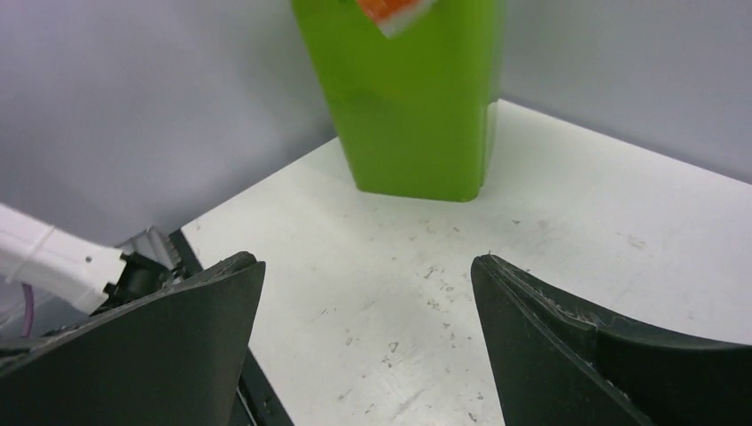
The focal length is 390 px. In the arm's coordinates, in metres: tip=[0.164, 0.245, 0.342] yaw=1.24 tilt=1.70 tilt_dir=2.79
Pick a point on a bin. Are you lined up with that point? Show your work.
Bin: pixel (408, 83)
Spot straight below the gripper: below the picture
Gap right in the picture ≈ 0.027 m
Gap up in the picture ≈ 0.397 m
Picture right, in the arm's axes = (cos(yaw), sin(yaw)) = (cos(1.24), sin(1.24)) = (0.325, 0.946)
Picture up, in the arm's axes = (-sin(yaw), cos(yaw)) = (-0.946, 0.325)
Move = gap right * picture right + gap up * picture up = 0.027 * (0.325, 0.946) + 0.397 * (-0.946, 0.325) = (-0.367, 0.155) m
Target = tip + move = (0.164, 0.245) + (-0.367, 0.155) = (-0.203, 0.400) m
Length of the move = sqrt((-0.367)^2 + 0.155^2) = 0.398 m
Lined up (within 0.02 m)? 0.398 >= 0.02, so no
